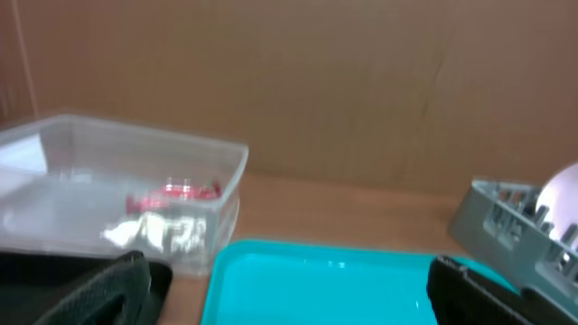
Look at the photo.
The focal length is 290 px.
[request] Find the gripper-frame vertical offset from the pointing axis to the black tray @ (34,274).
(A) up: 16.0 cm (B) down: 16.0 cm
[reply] B
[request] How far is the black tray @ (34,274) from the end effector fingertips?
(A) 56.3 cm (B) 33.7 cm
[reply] B
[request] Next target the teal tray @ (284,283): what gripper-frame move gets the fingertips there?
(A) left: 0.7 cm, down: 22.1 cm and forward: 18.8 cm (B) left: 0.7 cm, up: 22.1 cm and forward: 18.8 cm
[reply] A
